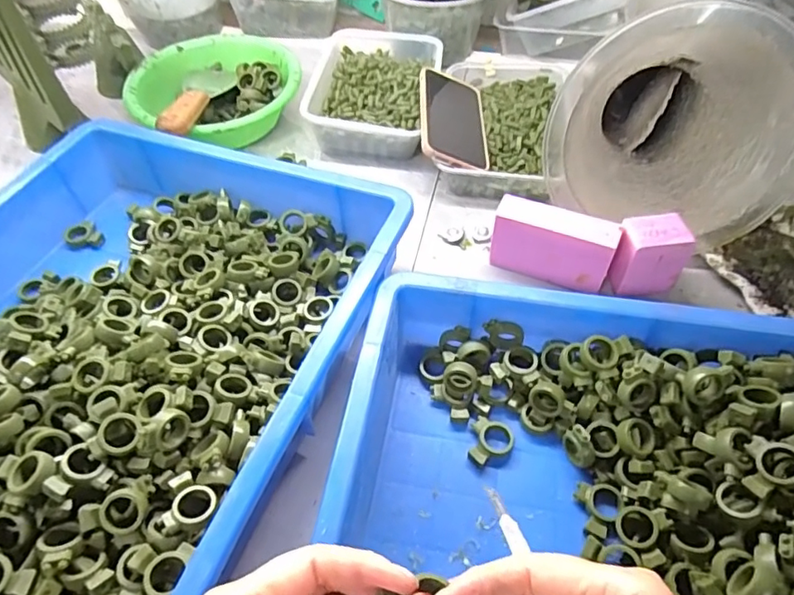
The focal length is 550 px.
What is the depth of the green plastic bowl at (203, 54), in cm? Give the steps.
Opposite edges: (122, 90), (297, 90)
Real span ≈ 21.6 cm
Apparent span = 297 − 122 = 175 px
Depth = focal length × real span ÷ apparent span = 550 × 21.6 ÷ 175 = 67.9 cm
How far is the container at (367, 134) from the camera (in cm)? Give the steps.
Opposite edges: (313, 68), (440, 68)
Real span ≈ 16.1 cm
Apparent span = 440 − 313 = 127 px
Depth = focal length × real span ÷ apparent span = 550 × 16.1 ÷ 127 = 69.7 cm
